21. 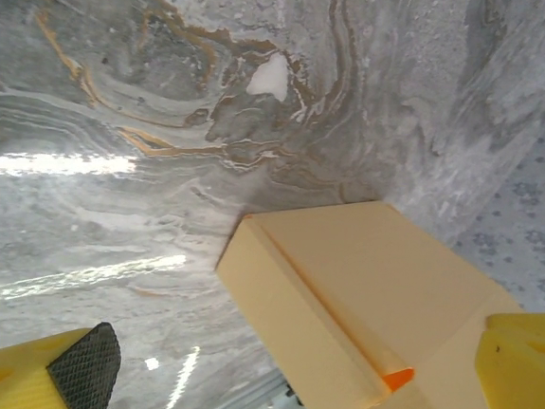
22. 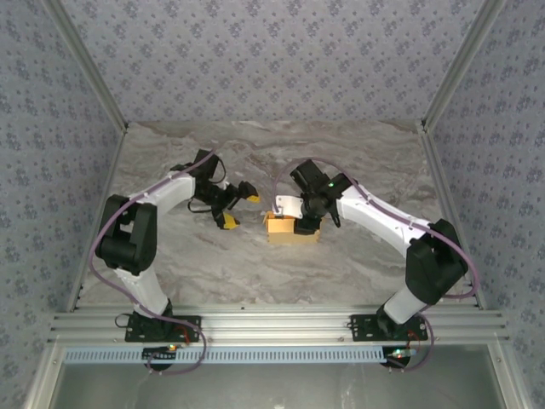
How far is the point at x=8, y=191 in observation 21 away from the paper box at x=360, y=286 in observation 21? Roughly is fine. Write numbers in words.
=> fifteen centimetres
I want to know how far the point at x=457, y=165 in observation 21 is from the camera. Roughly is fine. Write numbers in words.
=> thirty-seven centimetres
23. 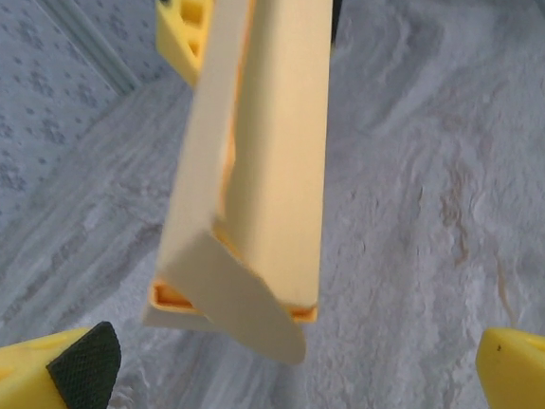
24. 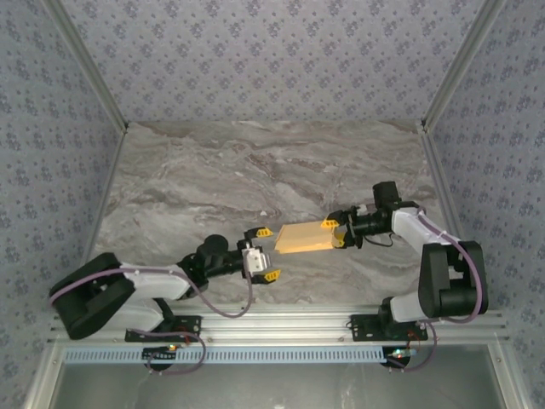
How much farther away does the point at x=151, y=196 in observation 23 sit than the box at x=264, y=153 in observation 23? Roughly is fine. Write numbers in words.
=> thirty-one centimetres
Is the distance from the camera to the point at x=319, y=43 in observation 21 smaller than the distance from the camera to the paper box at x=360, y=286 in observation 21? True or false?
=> true
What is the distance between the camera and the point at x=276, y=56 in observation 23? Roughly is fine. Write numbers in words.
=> eleven centimetres
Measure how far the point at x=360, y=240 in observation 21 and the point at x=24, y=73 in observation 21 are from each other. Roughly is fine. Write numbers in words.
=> eighteen centimetres
